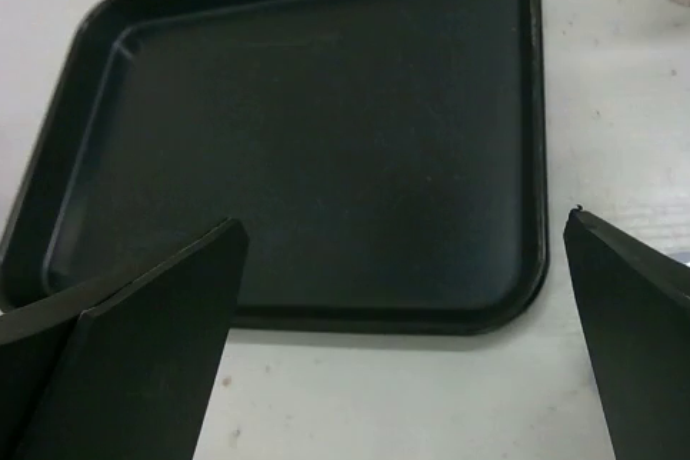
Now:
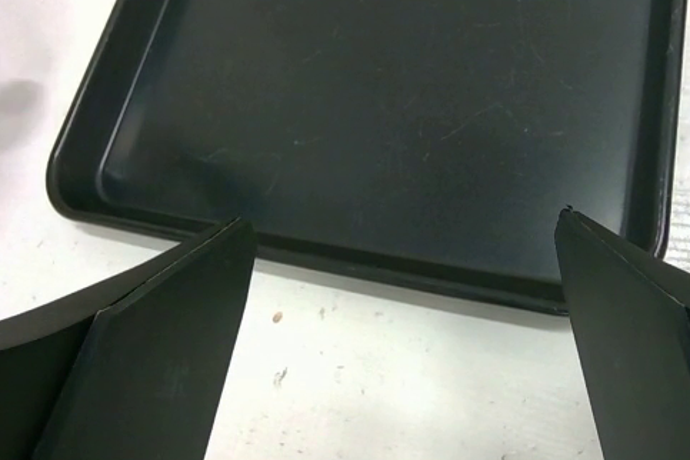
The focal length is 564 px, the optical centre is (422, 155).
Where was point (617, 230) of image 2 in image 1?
[514, 255]
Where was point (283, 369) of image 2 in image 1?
[237, 428]
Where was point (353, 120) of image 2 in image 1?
[279, 190]
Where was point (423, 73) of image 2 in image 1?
[336, 140]
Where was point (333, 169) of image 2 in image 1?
[265, 236]
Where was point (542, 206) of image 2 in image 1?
[449, 243]
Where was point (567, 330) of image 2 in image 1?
[482, 349]
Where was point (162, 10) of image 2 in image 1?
[93, 111]
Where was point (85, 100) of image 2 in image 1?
[25, 204]
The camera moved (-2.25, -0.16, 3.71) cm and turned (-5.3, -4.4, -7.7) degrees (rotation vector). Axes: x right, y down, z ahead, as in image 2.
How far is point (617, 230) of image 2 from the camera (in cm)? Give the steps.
Match in image 1: (514, 255)
Lens distortion: small
Corrected for the turn = (514, 255) rotated by (5.3, 4.4, 7.7) degrees = (547, 217)
Parallax in x = 547 - 617 = -70 px
Pixels from centre = 547 - 422 = 125 px
Depth = (focal length * move right - pixels from centre * move ahead) / parallax = (564 * (-2.25) - 125 * 3.71) / (-70) = (-1269 - 463.75) / (-70) = -1732.75 / (-70) = 24.8 cm
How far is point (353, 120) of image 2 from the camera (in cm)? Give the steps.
Match in image 1: (279, 190)
Lens distortion: small
Corrected for the turn = (279, 190) rotated by (5.3, 4.4, 7.7) degrees = (324, 121)
Parallax in x = 324 - 353 = -29 px
Pixels from centre = 324 - 422 = -98 px
Depth = (focal length * move right - pixels from centre * move ahead) / parallax = (564 * (-2.25) - (-98) * 3.71) / (-29) = (-1269 - (-363.58)) / (-29) = -905.42 / (-29) = 31.2 cm
